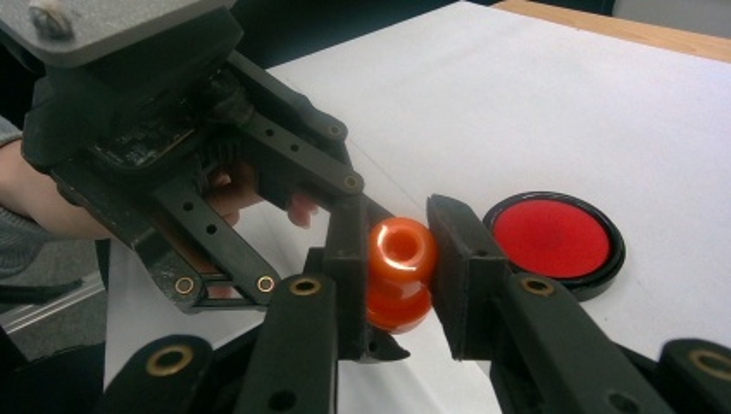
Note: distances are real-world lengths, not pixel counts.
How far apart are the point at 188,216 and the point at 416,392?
0.120 metres

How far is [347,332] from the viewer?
69 mm

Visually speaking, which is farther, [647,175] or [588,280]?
[647,175]

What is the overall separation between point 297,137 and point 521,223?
0.137m

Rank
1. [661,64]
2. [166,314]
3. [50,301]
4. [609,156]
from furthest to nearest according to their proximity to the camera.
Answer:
[50,301] > [661,64] > [609,156] > [166,314]

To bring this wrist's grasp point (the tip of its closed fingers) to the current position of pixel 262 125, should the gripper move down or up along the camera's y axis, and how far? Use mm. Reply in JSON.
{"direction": "up", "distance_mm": 35}

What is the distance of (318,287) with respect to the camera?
6.3 cm

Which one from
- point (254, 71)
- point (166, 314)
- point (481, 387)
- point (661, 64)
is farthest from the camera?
point (661, 64)

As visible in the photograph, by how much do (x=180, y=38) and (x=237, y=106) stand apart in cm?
3.5

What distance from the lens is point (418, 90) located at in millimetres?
366

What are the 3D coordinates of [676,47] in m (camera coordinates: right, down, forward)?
(0.320, -0.163, 0.382)

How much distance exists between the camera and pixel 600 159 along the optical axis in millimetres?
252

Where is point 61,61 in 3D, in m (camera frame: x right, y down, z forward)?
(-0.053, -0.025, 0.065)

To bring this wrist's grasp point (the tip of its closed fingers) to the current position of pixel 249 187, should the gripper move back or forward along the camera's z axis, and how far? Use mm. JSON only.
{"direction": "forward", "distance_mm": 61}

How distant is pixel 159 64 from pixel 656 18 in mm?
1841

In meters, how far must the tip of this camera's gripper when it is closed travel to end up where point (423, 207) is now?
0.138

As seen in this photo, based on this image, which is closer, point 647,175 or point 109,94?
point 109,94

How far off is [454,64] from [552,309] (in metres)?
0.378

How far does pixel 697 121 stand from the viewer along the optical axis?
0.869 feet

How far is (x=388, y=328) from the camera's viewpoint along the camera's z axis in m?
0.096

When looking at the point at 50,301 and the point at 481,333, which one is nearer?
the point at 481,333

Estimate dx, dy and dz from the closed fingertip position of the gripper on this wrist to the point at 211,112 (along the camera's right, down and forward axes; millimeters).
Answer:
(-58, -37, 8)

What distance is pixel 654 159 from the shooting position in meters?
0.244

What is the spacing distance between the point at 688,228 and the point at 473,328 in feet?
0.665

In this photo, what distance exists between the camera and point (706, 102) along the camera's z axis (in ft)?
0.914

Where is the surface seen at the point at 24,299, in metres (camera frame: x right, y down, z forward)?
(-0.981, 0.268, 1.075)

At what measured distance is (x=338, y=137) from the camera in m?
0.142
